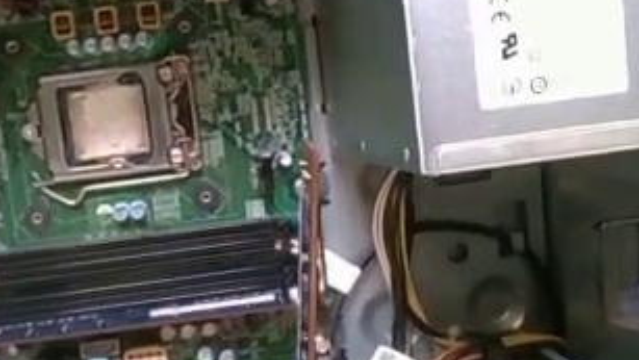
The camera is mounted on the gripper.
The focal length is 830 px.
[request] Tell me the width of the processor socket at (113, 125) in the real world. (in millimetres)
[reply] Approx. 48 millimetres.
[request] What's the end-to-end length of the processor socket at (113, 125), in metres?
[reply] Approx. 0.068 metres.
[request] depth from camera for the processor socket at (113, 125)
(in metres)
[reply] Approx. 0.355 metres.
